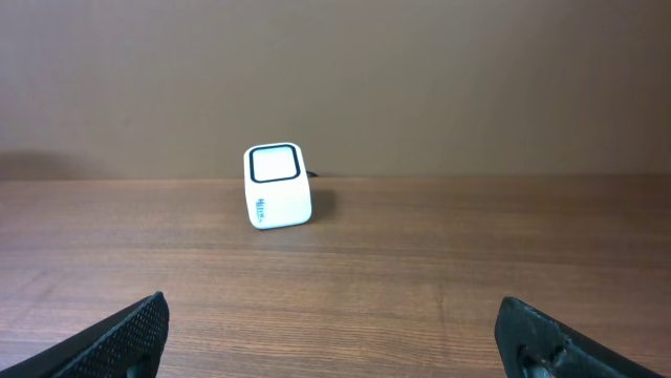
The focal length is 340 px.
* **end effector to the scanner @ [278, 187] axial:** 36 centimetres.
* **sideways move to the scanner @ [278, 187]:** Left: 8 centimetres.
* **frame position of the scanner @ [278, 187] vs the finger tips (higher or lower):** Higher.
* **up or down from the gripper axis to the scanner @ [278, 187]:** Down.
